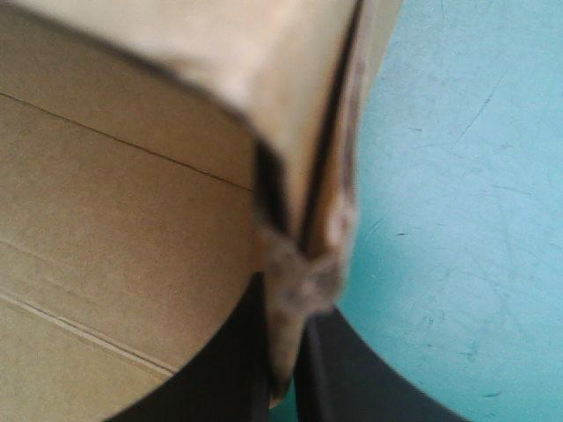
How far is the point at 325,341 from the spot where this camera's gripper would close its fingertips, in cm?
3.9

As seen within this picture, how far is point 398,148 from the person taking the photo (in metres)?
0.225

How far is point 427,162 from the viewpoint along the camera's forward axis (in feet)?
0.732

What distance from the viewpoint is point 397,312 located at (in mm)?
223

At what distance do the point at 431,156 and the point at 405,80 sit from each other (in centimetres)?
4.2

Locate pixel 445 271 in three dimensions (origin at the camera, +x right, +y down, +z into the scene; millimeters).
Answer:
(83, 41, 220)

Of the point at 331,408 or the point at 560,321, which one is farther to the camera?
the point at 560,321

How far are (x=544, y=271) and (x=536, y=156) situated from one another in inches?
2.21

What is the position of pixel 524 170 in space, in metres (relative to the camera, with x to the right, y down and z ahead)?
(0.120, -0.010, 0.216)

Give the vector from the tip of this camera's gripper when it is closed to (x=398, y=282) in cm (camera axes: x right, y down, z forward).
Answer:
(5.9, 1.5, 10.1)

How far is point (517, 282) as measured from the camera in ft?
0.707

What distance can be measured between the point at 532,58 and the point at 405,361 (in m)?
0.164

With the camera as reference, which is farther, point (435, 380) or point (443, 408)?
point (435, 380)

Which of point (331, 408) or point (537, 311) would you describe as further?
point (537, 311)

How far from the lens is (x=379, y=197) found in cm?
22.6

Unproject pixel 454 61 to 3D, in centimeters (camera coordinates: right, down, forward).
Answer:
(8.8, -6.5, 22.1)

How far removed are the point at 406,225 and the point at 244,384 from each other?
0.171m

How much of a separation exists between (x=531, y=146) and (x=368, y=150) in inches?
3.10

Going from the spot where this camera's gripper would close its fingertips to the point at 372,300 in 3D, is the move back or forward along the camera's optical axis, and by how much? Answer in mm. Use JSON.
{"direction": "forward", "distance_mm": 103}

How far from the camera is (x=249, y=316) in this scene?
0.093 meters

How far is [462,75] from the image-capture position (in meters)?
0.221

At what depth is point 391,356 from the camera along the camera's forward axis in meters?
0.223

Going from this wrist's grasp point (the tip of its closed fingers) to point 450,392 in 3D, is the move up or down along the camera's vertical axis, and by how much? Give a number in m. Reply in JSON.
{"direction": "down", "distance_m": 0.069}

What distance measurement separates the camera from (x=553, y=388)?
21.2 centimetres

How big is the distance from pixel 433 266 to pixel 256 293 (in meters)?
0.144
